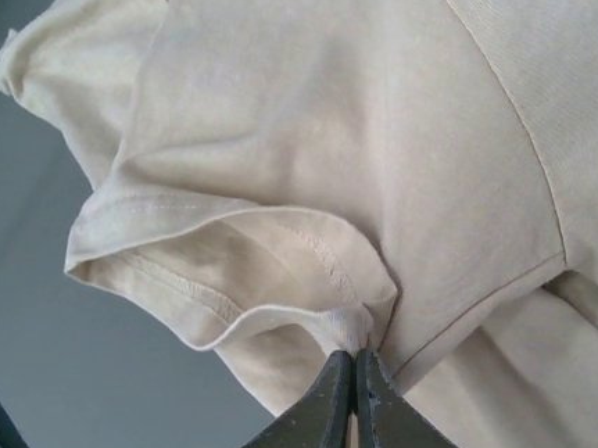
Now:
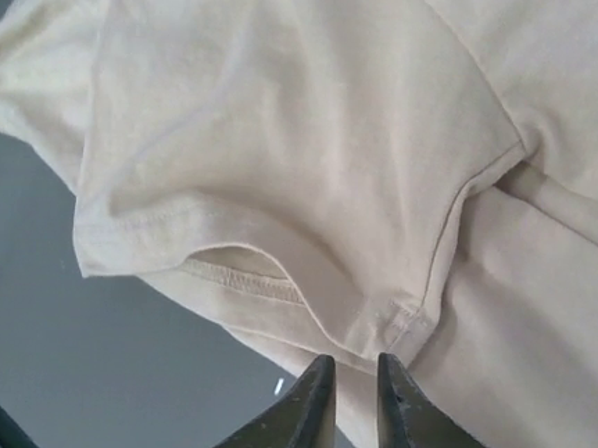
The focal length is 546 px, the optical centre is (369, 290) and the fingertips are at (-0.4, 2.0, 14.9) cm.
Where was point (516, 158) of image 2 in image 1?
[555, 272]
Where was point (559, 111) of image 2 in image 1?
out of view
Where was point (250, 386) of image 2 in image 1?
[232, 419]
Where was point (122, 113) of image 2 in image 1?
[163, 124]
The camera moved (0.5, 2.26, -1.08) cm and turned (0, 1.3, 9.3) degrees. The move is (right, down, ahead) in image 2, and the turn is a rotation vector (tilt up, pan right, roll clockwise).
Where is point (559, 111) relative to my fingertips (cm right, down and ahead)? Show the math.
Same point in image 1: out of view, so can't triangulate
Depth: about 17.9 cm
Right of the camera = (x - centre x) * depth / focal length = (559 - 369) * 17.9 / 546 = 6.2 cm
Down from the camera = (y - centre y) * depth / focal length = (111 - 290) * 17.9 / 546 = -5.9 cm
Offset = (right, down, depth) - fingertips = (6.2, -5.9, 17.9) - (-0.4, 2.0, 14.9) = (6.6, -7.9, 3.0) cm
Is that point where the fingertips would close? no
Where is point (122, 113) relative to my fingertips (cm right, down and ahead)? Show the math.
Same point in image 1: (163, 124)
Lens distortion: small
Without the rotation = (163, 124) rotated by (0, -1.3, -9.3) degrees = (124, 159)
Disparity in y = 159 - 113 = 46 px
Pixels from centre = 159 - 290 = -131 px
Depth = (focal length * move down - pixels from centre * move ahead) / disparity = (546 * 2.26 - (-131) * (-1.08)) / 46 = (1233.96 - 141.48) / 46 = 1092.48 / 46 = 23.7 cm
Right of the camera = (x - centre x) * depth / focal length = (122 - 369) * 23.7 / 546 = -10.7 cm
Down from the camera = (y - centre y) * depth / focal length = (113 - 290) * 23.7 / 546 = -7.7 cm
Offset = (right, down, depth) - fingertips = (-10.7, -7.7, 23.7) - (-0.4, 2.0, 14.9) = (-10.3, -9.7, 8.8) cm
Is that point where the fingertips would close? no
